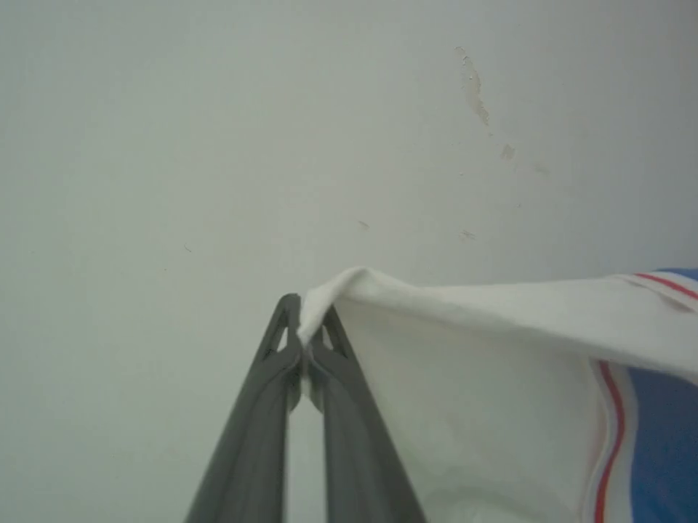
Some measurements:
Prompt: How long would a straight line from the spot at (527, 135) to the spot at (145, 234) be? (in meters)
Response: 0.470m.

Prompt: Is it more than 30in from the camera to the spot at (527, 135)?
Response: Nope.

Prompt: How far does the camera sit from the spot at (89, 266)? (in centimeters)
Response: 36.3cm.

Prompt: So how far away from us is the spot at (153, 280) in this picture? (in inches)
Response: 15.0in.

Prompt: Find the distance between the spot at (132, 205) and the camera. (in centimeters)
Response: 36.5cm.

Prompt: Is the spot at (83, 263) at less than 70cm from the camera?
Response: Yep.

